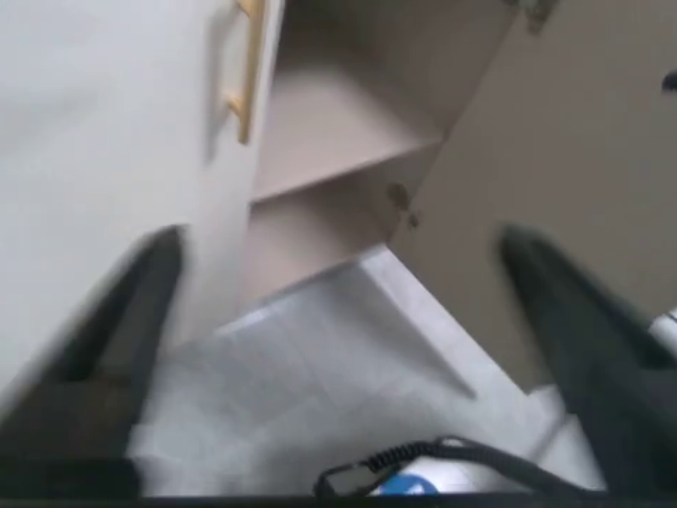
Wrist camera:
If you measured from the camera, would point (484, 273) or point (168, 467) be closer?

Point (168, 467)

Please give distance of point (37, 247) from point (168, 467). Use mm.

440 mm

Depth check: which is nearer the camera, point (380, 198) or point (37, 247)?

Point (37, 247)

Say whether point (375, 119) is located less than 300 mm from the camera that shot this. (yes/no)

No

Tell me the distance from the viewpoint to point (395, 267). Use mm.

1103 mm

depth of point (193, 425)
Use mm.

760 mm

